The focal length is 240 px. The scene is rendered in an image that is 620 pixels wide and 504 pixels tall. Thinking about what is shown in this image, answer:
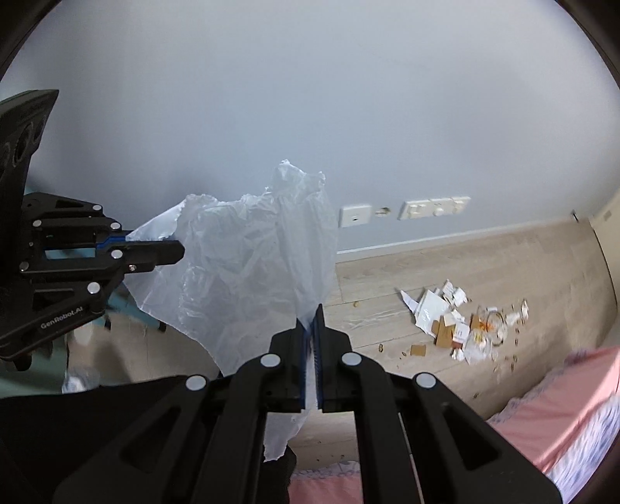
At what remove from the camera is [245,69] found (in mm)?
255

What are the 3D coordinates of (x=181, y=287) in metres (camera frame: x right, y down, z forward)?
(-0.091, 0.022, 0.151)

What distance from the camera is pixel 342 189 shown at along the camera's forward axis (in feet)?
1.798

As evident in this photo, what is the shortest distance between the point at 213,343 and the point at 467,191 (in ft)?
2.499

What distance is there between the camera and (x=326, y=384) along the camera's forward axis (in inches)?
2.70

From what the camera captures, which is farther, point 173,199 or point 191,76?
point 173,199

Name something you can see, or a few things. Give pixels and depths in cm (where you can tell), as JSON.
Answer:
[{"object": "bag", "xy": [248, 271]}, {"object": "pale blue wall", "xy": [310, 116], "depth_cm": 35.2}]

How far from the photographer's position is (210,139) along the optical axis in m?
0.355

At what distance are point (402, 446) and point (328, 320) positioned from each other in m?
0.783

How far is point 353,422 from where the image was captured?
62.5 cm

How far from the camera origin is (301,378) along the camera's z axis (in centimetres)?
7.1

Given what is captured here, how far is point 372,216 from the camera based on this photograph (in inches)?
26.18

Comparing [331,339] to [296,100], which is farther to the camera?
[296,100]

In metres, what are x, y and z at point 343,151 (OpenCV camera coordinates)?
(0.069, -0.210, 0.437)

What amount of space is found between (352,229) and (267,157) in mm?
379

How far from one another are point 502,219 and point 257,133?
102.0cm

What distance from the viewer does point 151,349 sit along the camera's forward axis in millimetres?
753
